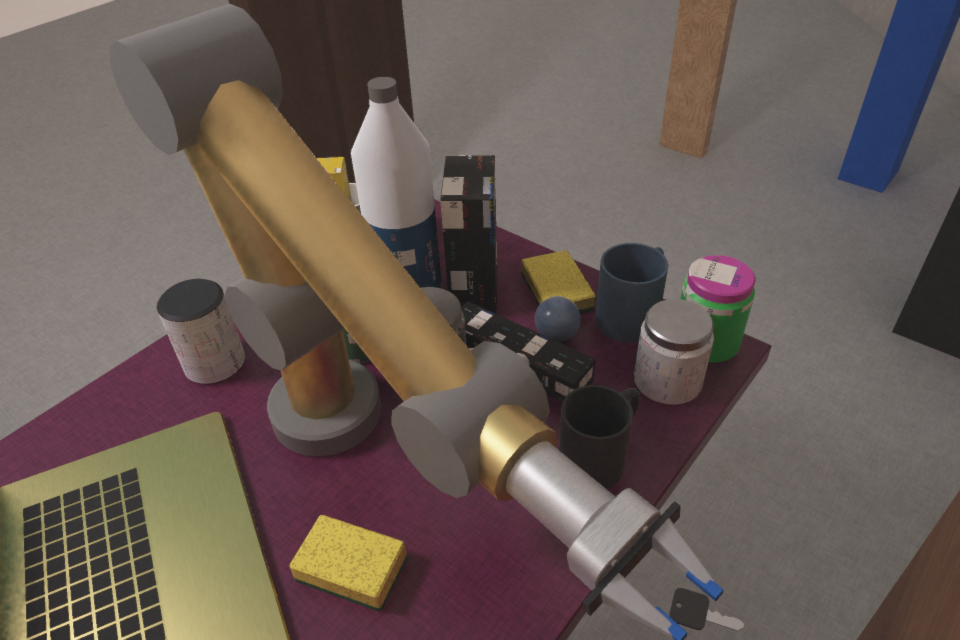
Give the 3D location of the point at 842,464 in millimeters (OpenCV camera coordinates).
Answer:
(937, 373, 1916)

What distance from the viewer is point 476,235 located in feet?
2.877

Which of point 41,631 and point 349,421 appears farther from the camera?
point 349,421

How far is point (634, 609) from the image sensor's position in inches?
20.46

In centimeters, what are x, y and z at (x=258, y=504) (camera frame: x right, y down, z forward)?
(-22.9, 19.0, 76.5)

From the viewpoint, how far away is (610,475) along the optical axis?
75.1 cm

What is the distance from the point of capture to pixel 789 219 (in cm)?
272.0

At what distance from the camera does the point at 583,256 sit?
259.9cm

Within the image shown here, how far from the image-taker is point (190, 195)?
2980 mm

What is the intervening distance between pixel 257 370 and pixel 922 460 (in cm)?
176.5

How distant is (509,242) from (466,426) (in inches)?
20.98

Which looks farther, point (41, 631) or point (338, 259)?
point (41, 631)

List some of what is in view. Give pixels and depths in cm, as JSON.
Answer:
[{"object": "mug", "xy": [598, 420], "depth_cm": 79.1}, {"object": "ball", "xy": [557, 318], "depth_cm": 88.9}]

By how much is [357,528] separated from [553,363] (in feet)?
0.940

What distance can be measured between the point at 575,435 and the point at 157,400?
0.501m

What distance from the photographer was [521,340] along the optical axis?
876 millimetres

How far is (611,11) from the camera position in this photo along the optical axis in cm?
429.6

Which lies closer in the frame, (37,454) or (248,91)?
(248,91)
